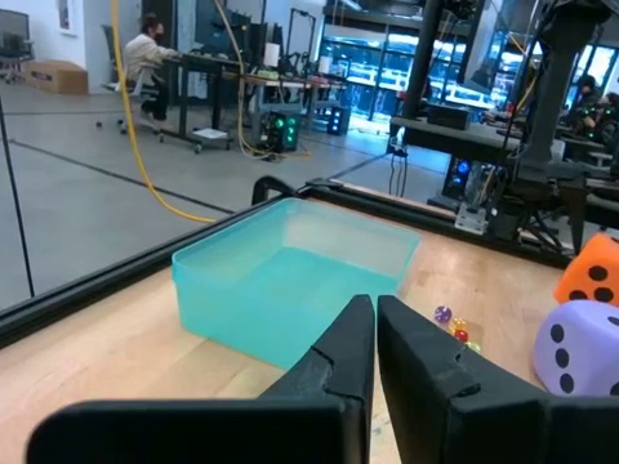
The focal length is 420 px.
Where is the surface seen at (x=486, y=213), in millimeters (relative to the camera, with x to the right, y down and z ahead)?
(329, -35, 755)

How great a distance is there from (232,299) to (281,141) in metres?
4.559

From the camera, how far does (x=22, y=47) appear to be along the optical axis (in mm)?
5424

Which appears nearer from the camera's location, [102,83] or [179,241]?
[179,241]

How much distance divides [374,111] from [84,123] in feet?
10.589

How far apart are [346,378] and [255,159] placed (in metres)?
4.498

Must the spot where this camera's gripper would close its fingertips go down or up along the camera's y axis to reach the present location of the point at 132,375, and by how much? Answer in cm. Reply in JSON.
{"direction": "down", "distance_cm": 8.6}

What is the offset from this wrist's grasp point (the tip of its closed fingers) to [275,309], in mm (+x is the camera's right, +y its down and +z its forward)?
(-44, 43, 231)

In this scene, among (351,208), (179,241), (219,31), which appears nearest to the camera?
(179,241)

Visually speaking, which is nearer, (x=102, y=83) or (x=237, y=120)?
(x=237, y=120)

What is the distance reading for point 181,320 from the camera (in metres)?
0.376

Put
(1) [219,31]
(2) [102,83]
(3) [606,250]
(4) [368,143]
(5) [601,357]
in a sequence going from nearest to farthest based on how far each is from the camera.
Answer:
1. (5) [601,357]
2. (3) [606,250]
3. (1) [219,31]
4. (4) [368,143]
5. (2) [102,83]

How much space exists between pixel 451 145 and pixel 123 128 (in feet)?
14.678

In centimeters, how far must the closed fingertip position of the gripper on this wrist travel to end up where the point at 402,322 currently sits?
2.3

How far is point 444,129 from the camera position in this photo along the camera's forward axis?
1.127 metres

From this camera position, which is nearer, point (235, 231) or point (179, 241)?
point (235, 231)

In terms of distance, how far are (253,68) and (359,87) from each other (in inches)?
48.19

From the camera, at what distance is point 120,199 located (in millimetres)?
2920

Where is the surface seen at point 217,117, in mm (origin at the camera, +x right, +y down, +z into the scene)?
(-1028, -1282, 4777)

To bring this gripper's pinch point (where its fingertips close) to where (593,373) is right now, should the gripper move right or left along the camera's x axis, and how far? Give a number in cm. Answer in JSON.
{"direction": "right", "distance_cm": 21.3}

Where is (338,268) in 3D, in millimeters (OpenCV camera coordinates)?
(38, 47, 536)

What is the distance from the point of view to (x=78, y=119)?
190.99 inches

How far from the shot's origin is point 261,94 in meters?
4.595

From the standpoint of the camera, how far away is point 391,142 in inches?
48.14

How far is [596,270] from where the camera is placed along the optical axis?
0.406 meters

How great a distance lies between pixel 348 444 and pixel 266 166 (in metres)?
4.273

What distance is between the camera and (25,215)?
2.463 meters
